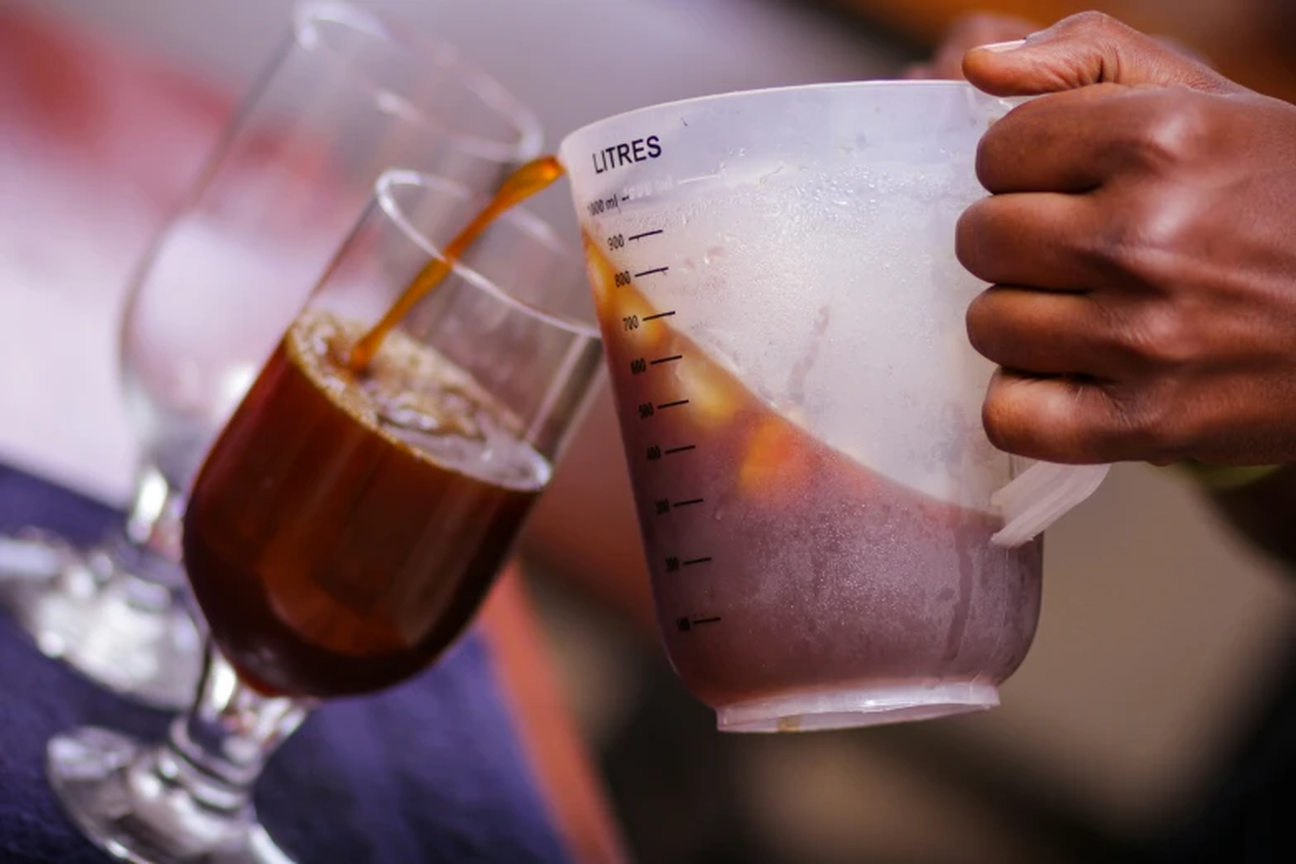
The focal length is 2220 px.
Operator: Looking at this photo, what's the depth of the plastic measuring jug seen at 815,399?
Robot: approx. 51.7cm
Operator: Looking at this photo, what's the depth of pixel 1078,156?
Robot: approx. 47.9cm
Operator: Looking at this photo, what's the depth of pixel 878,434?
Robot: approx. 51.9cm
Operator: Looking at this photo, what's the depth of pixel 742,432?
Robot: approx. 52.6cm
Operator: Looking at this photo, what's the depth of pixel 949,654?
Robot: approx. 53.1cm
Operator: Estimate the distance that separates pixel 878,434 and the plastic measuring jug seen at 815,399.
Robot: approx. 1.7cm
